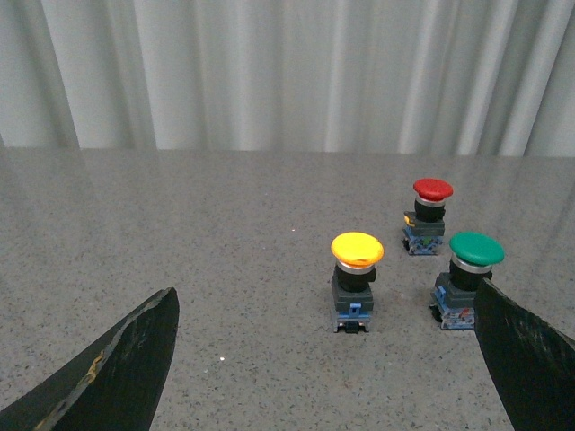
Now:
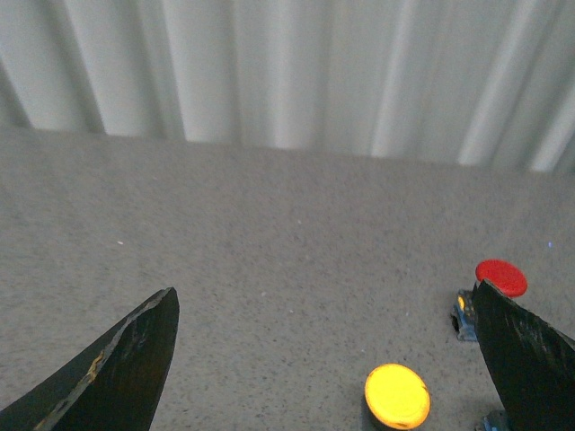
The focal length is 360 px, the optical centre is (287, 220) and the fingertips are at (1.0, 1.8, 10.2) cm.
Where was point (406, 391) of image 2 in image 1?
[364, 243]
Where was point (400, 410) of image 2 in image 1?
[360, 253]
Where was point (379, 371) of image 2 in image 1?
[341, 236]
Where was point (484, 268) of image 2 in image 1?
[420, 183]
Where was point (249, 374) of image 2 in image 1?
[231, 290]
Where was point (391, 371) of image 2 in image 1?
[351, 235]
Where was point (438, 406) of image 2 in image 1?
[397, 295]
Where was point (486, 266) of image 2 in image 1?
[421, 182]
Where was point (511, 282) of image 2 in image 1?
[441, 188]
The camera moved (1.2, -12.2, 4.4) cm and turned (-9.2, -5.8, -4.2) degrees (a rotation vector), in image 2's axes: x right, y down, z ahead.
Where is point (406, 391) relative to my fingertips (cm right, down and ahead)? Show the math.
Match in image 1: (364, 243)
Lens distortion: small
Corrected for the turn = (364, 243) rotated by (9.2, 5.8, 4.2) degrees = (403, 192)
Shift in y = 192 - 391 = -199 px
Pixels from centre = 192 - 220 = -28 px
Depth = (focal length × move down - pixels from centre × move ahead) / shift = (360 × (-12.2) - (-28) × 4.4) / (-199) = (-4392 - (-123.2)) / (-199) = -4268.8 / (-199) = 21.5 cm
Right of the camera = (x - centre x) × depth / focal length = (406 - 287) × 21.5 / 360 = 7.1 cm
Down from the camera = (y - centre y) × depth / focal length = (391 - 220) × 21.5 / 360 = 10.2 cm
Offset = (right, down, depth) - fingertips = (7.1, 10.2, 21.5) - (1.0, 1.8, 10.2) = (6.1, 8.4, 11.3) cm
Between the fingers? no
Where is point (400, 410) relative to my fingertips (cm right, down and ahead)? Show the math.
Match in image 1: (360, 253)
Lens distortion: small
Corrected for the turn = (360, 253) rotated by (9.2, 5.8, 4.2) degrees = (398, 202)
Shift in y = 202 - 410 = -208 px
Pixels from centre = 202 - 220 = -18 px
Depth = (focal length × move down - pixels from centre × move ahead) / shift = (360 × (-12.2) - (-18) × 4.4) / (-208) = (-4392 - (-79.2)) / (-208) = -4312.8 / (-208) = 20.7 cm
Right of the camera ≈ 6.6 cm
Down from the camera ≈ 11.1 cm
Offset = (right, down, depth) - fingertips = (6.6, 11.1, 20.7) - (1.0, 1.8, 10.2) = (5.6, 9.3, 10.5) cm
Between the fingers? no
